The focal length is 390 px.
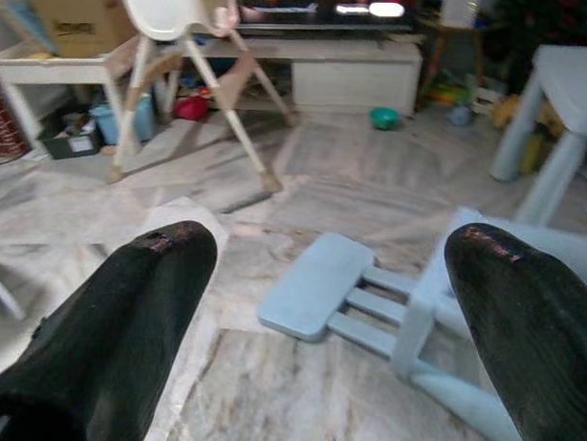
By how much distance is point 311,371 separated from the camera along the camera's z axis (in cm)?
85.8

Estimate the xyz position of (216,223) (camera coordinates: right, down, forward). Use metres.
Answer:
(-0.244, 0.009, 1.248)

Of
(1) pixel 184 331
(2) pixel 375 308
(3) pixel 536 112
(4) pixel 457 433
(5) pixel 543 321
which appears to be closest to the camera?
(5) pixel 543 321

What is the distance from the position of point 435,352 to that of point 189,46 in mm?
1072

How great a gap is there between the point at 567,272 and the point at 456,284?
0.031m

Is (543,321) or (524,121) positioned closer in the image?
(543,321)

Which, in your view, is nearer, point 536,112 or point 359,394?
point 359,394

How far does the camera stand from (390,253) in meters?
1.113

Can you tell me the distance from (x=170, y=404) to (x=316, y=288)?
414 millimetres

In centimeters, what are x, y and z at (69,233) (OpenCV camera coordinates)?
(-71.5, 4.3, 124.8)

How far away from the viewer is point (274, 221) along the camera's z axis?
1.243m

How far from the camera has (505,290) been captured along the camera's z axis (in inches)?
3.02

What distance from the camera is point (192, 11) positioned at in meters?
1.106

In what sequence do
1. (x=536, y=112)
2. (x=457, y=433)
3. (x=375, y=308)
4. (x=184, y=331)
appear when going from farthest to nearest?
(x=536, y=112), (x=375, y=308), (x=457, y=433), (x=184, y=331)

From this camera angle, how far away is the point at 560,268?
0.233 feet

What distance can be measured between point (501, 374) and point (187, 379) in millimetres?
883

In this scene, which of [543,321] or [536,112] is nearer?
[543,321]

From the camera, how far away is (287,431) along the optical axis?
0.771 meters

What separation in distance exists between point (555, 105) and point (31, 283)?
1.425 meters

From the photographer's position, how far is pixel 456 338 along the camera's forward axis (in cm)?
90.3

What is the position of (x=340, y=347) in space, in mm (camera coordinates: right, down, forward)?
(108, 290, 897)

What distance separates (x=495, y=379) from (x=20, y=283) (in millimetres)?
1300

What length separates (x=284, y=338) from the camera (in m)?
0.924
